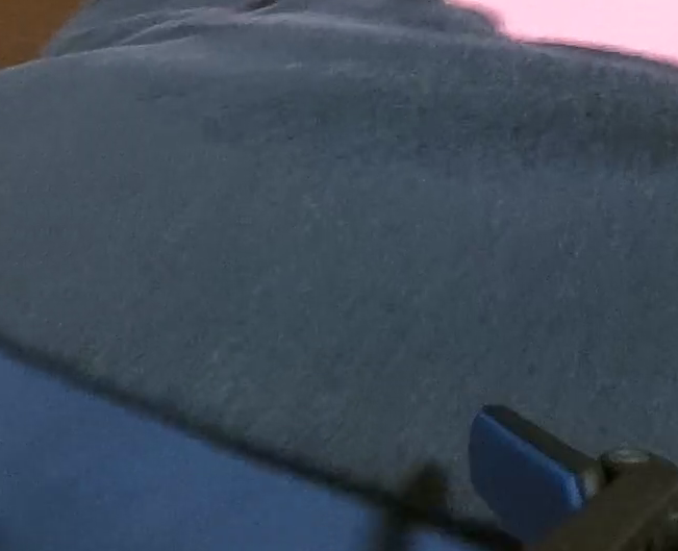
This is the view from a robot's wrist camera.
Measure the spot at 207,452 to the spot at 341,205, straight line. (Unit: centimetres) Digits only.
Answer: 8.2
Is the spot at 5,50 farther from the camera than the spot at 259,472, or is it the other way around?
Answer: spot at 5,50
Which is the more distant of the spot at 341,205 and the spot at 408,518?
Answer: spot at 341,205
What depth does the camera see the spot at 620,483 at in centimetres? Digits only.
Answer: 9.4
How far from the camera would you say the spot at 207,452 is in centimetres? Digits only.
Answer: 20.4
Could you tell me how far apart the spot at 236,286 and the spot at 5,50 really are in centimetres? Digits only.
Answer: 133.6
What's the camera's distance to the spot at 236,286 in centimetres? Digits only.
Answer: 21.7
